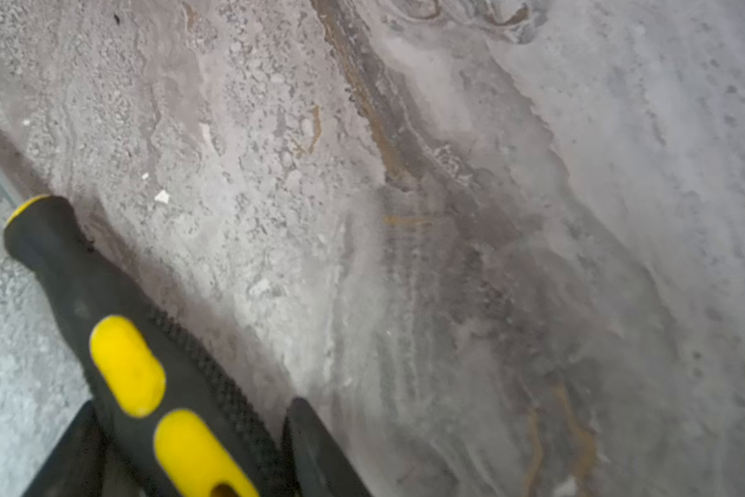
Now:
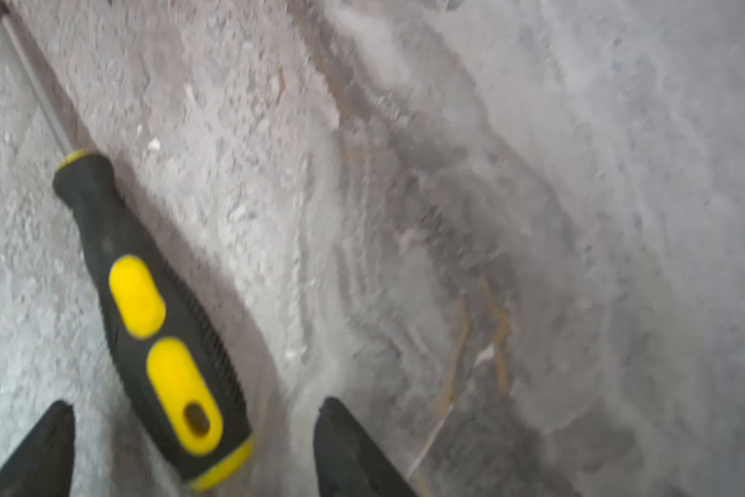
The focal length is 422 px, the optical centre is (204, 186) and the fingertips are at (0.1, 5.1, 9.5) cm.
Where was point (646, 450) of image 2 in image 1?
out of view
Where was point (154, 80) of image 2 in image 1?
[165, 117]
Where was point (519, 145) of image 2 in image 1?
[608, 217]
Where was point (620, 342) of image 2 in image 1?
[739, 484]
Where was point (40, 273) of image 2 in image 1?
[20, 352]
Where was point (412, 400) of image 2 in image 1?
out of view
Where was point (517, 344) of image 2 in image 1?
[606, 479]
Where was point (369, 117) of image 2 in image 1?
[422, 174]
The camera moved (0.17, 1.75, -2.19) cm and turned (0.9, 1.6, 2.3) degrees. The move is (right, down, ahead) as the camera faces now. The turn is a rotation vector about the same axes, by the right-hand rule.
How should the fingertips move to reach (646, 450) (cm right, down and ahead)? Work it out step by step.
Same point in image 1: out of view, so can't triangulate
Depth by eye ≈ 11.0 cm
Right of the camera ≈ 11.6 cm
Down from the camera ≈ 6.4 cm
Offset = (right, down, depth) - fingertips = (11.6, 6.4, 11.0) - (0.1, 5.1, 9.5) = (11.5, 1.3, 1.5) cm
If I closed now, would that point be between the fingertips? no
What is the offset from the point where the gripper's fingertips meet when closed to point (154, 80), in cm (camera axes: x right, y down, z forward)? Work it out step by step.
Same point in image 1: (165, 117)
Lens distortion: small
With the camera's turn undone = (165, 117) rotated by (-0.9, -1.6, -2.3) degrees = (151, 125)
Shift in y = 125 - 80 = 45 px
Pixels from centre = 125 - 186 = -61 px
Depth = (focal length * move down - pixels from centre * move ahead) / shift = (422 * 1.75 - (-61) * (-2.19)) / 45 = (738.5 - 133.59) / 45 = 604.91 / 45 = 13.4 cm
Right of the camera ≈ -1.6 cm
Down from the camera ≈ -3.1 cm
Offset = (right, down, depth) - fingertips = (-1.6, -3.1, 13.4) - (0.1, 5.1, 9.5) = (-1.7, -8.2, 3.9) cm
If I closed now, would that point be between the fingertips? no
